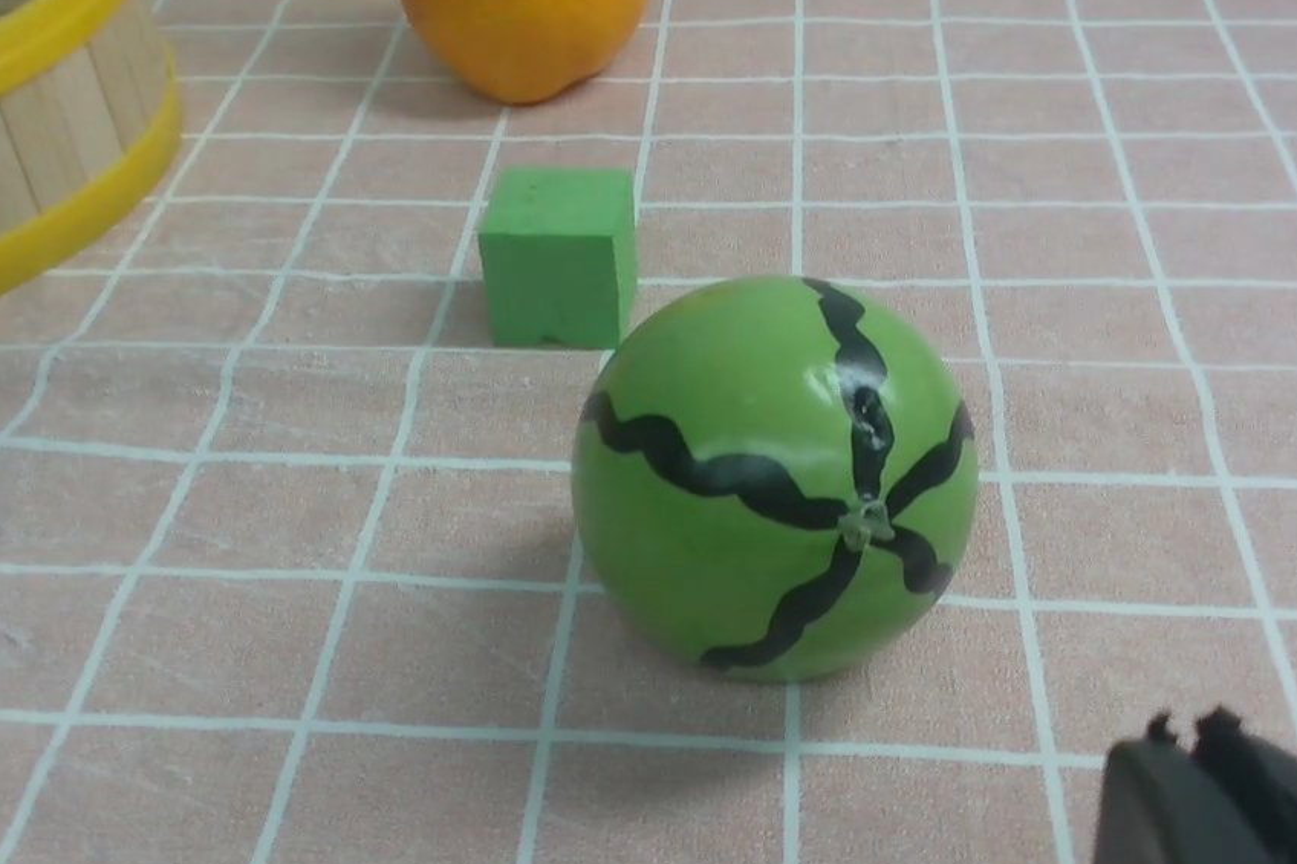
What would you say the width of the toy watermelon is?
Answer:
7.3 cm
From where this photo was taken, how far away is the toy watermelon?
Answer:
23.1 cm
